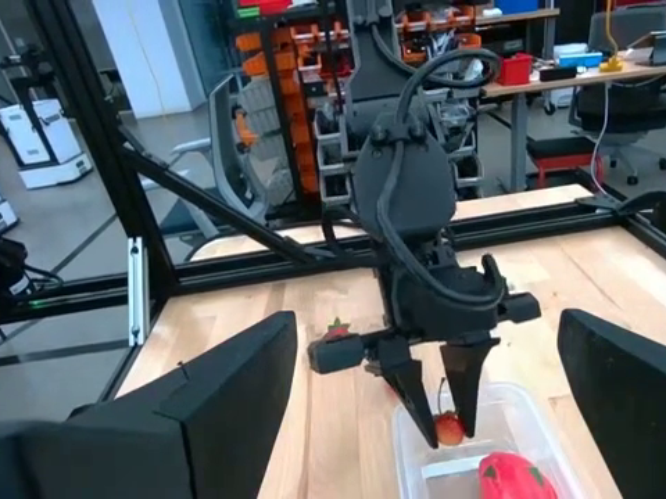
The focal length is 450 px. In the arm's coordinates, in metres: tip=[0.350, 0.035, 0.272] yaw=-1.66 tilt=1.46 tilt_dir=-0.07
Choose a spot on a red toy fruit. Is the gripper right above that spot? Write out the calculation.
Red toy fruit: pixel (512, 478)
Spot straight below the gripper: below the picture
Offset right in the picture ≈ 0.048 m
Offset up in the picture ≈ 0.121 m
Picture right, in the arm's axes = (cos(yaw), sin(yaw)) = (cos(-1.66), sin(-1.66)) = (-0.089, -0.996)
Picture up, in the arm's axes = (-sin(yaw), cos(yaw)) = (0.996, -0.089)
Move = offset right * picture right + offset up * picture up = 0.048 * (-0.089, -0.996) + 0.121 * (0.996, -0.089) = (0.116, -0.059) m
New position = tip + move = (0.350, 0.035) + (0.116, -0.059) = (0.466, -0.024) m
Length of the move = sqrt(0.116^2 + (-0.059)^2) = 0.130 m
Lined up (within 0.02 m)? 0.130 >= 0.02, so no
